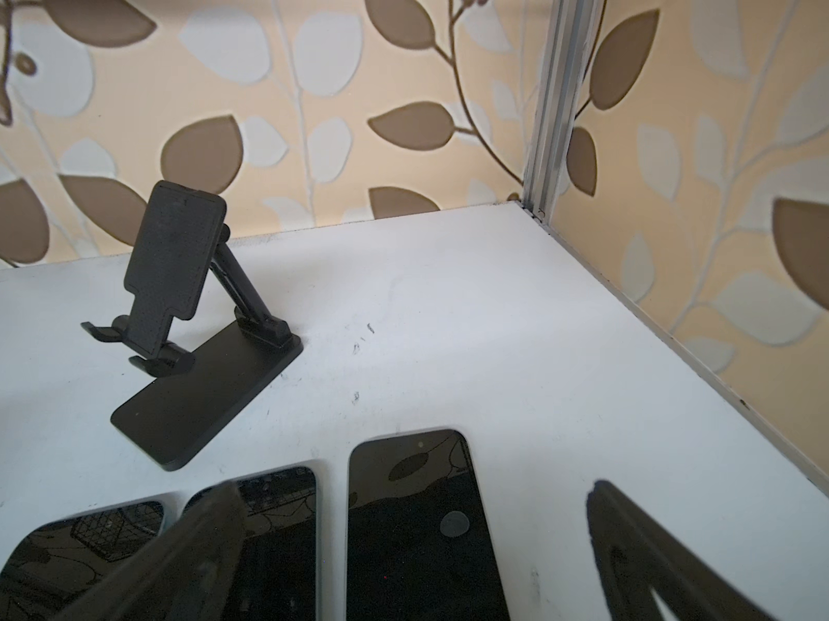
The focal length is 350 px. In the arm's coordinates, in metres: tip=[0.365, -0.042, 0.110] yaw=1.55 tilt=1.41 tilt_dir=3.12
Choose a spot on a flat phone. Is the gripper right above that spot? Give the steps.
Flat phone: at (412, 537)
Where the gripper would land: (418, 614)
Gap right in the picture: about -0.003 m
Gap up in the picture: about 0.028 m
Picture right, in the arm's axes = (cos(yaw), sin(yaw)) = (cos(1.55), sin(1.55)) = (0.021, 1.000)
Picture up, in the arm's axes = (-sin(yaw), cos(yaw)) = (-1.000, 0.021)
Move = gap right * picture right + gap up * picture up = -0.003 * (0.021, 1.000) + 0.028 * (-1.000, 0.021) = (-0.028, -0.002) m
New position = tip + move = (0.365, -0.042) + (-0.028, -0.002) = (0.337, -0.044) m
Length of the move = sqrt((-0.028)^2 + (-0.002)^2) = 0.028 m
Lined up (within 0.02 m)? 0.028 >= 0.02, so no
